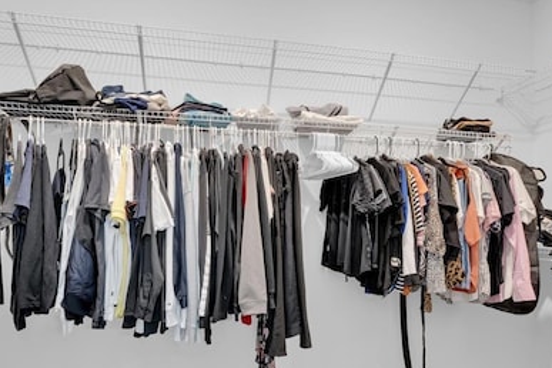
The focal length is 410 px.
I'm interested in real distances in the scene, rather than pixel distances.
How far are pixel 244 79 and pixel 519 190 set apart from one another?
166cm

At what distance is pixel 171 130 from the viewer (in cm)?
232

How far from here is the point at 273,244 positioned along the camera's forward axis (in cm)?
185

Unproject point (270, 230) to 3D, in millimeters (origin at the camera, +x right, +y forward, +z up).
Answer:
(-24, 1812, -211)

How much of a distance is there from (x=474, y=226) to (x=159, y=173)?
61.7 inches

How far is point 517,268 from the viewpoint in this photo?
6.88 ft

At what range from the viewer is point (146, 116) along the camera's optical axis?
1.98 m

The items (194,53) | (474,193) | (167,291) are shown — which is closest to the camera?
(167,291)

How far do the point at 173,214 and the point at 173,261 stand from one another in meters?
0.20

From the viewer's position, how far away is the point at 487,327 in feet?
8.99

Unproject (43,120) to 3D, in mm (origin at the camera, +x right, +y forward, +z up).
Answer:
(-1026, 1853, 272)

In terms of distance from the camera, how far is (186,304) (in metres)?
1.72

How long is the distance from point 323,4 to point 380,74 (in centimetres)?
57

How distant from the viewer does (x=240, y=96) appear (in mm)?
2534

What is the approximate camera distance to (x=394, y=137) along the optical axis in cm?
257

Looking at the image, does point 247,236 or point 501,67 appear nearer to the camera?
point 247,236

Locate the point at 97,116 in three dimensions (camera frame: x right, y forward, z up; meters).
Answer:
(-0.85, 2.00, 0.31)

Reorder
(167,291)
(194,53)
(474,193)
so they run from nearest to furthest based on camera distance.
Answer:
(167,291) → (474,193) → (194,53)

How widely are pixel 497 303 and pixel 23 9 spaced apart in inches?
119

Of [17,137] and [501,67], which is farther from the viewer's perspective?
[501,67]

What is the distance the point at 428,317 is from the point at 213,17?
7.60ft

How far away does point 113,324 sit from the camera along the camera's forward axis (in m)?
2.18

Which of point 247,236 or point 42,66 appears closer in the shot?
point 247,236
